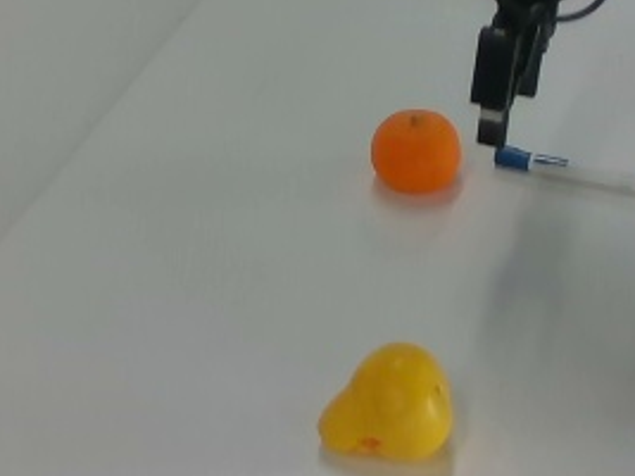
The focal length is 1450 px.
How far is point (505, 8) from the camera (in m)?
1.04
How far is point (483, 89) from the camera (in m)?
1.06
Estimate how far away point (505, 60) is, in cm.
102.5
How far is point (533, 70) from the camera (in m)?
1.15
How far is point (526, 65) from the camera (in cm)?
105.7
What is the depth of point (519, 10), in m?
1.04
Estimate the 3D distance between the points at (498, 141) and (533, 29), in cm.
8.7
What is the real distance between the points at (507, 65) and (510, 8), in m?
0.04
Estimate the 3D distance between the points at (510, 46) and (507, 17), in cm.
3.3
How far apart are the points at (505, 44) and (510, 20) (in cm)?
3.2
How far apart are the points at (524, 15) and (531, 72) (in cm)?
11.2
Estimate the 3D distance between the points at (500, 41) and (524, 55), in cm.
4.4
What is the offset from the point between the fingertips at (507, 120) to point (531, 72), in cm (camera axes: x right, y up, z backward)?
2.2, 3.9, -2.0
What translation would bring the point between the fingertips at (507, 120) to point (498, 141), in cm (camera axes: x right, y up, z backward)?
-1.5, -1.8, 4.8
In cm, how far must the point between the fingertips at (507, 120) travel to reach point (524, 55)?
8.1
